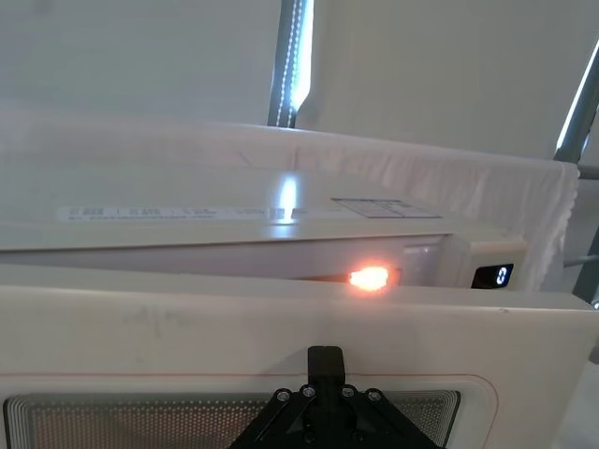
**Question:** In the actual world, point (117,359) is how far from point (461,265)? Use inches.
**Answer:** 9.8 inches

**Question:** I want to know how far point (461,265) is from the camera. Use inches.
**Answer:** 11.6 inches

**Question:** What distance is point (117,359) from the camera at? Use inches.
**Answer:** 6.4 inches

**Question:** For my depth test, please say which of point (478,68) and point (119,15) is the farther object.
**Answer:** point (478,68)

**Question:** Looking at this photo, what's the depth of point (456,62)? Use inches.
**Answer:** 36.6 inches

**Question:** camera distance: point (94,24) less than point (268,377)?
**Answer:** no

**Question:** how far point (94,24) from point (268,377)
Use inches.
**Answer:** 25.3 inches

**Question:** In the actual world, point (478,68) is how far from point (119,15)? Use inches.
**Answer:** 33.6 inches

